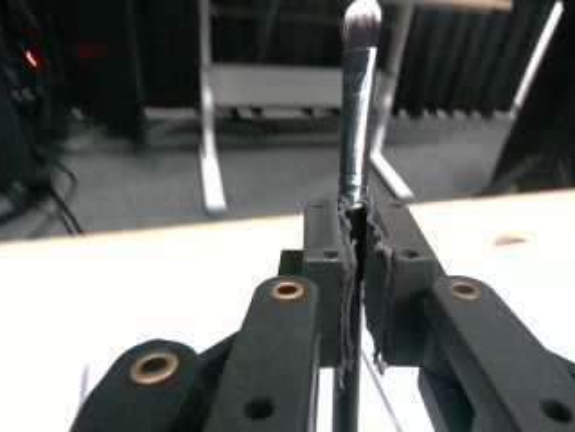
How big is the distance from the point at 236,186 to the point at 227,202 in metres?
0.11

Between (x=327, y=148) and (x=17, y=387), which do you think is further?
(x=327, y=148)

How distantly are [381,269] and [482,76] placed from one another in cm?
259.6

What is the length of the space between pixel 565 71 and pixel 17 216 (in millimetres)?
1721

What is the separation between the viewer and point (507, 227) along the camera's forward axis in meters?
0.34

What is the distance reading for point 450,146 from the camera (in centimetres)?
200.5

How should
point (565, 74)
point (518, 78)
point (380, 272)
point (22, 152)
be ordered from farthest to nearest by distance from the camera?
point (518, 78)
point (22, 152)
point (565, 74)
point (380, 272)

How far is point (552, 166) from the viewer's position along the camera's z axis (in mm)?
1179

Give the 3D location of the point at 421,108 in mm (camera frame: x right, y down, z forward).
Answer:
(811, -646, 2299)

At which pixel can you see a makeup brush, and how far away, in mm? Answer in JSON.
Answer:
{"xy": [358, 108], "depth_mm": 109}

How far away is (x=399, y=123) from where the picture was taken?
7.163ft

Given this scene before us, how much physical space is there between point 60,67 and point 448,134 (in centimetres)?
187.4

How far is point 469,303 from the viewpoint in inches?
2.54

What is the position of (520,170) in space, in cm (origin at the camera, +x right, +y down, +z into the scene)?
(75.7, -14.9, 120.8)

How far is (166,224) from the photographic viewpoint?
133.5 centimetres

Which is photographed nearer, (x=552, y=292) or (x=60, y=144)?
(x=552, y=292)

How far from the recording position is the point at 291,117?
2077 mm

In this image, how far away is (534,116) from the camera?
3.941 feet
